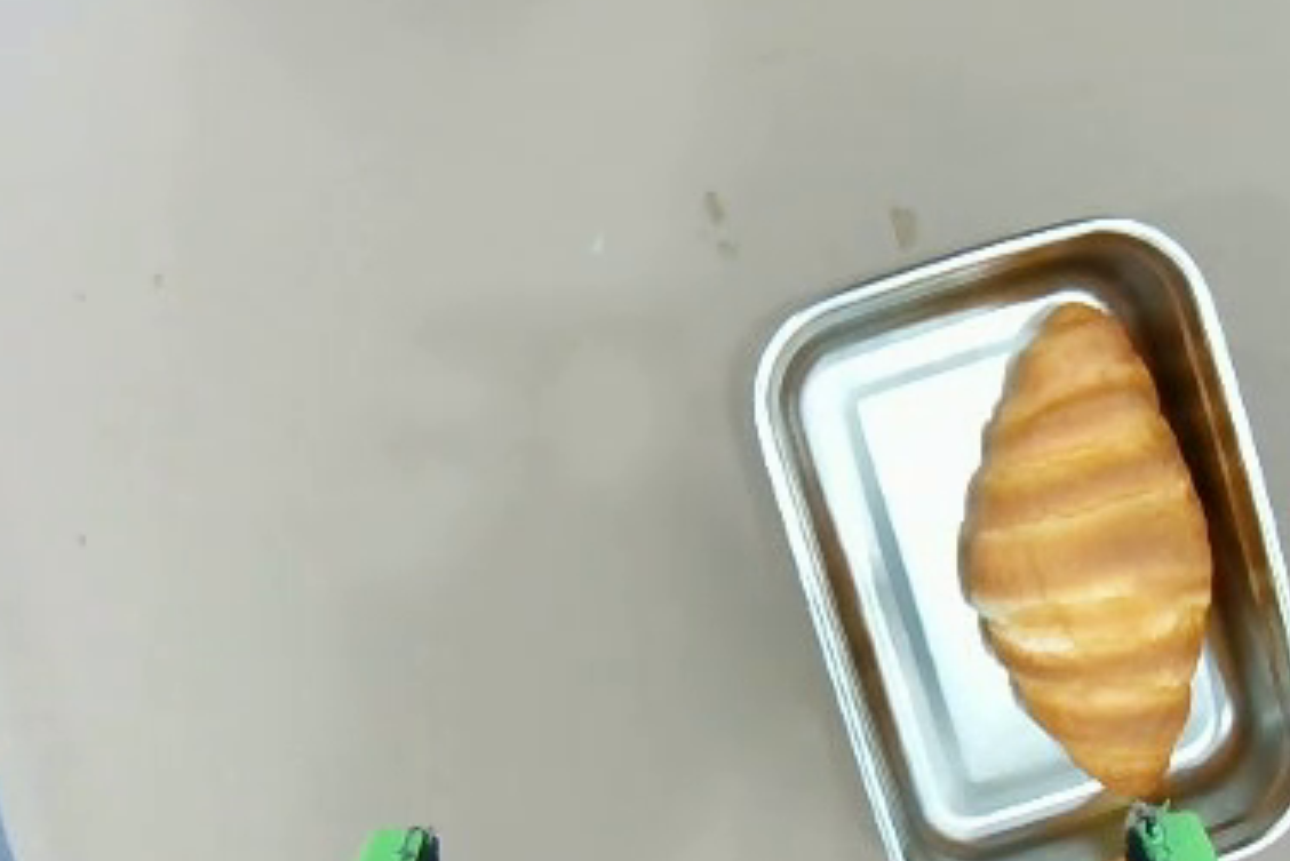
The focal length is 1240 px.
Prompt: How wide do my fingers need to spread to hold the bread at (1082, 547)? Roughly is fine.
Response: The bread at (1082, 547): about 7 cm.

